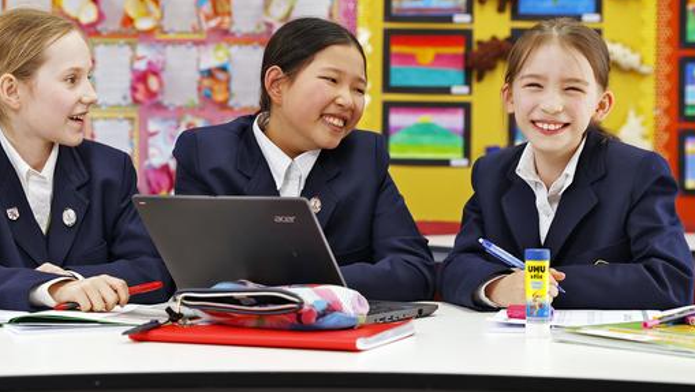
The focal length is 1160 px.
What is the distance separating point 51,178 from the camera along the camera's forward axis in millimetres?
2221

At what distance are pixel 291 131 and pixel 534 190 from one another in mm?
514

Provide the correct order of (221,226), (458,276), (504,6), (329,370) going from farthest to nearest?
(504,6) > (458,276) > (221,226) > (329,370)

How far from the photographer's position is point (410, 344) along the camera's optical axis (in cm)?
161

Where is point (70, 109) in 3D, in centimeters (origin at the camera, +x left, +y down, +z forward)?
(54, -17, 224)

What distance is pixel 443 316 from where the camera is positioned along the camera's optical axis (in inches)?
77.2

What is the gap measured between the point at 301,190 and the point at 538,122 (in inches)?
19.4

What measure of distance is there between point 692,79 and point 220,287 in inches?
147

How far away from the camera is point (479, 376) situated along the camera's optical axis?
4.50 ft

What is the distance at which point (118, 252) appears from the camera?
228 centimetres

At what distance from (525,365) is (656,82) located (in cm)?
375

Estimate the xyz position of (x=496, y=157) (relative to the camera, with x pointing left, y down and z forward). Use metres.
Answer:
(-0.31, -0.08, 2.39)

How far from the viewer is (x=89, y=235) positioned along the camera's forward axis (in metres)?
2.24

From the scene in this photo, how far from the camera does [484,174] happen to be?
236cm

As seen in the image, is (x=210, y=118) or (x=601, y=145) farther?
(x=210, y=118)

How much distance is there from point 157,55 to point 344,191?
284cm

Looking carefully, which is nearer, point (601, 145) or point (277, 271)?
point (277, 271)

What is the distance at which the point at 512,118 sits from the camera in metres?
4.95

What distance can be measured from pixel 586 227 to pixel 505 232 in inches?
6.5

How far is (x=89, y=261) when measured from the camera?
224 centimetres

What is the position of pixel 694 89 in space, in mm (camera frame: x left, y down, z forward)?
(-1476, -454, 4974)

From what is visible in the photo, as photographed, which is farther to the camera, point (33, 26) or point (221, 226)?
point (33, 26)

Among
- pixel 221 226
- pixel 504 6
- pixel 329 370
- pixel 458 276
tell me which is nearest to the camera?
pixel 329 370
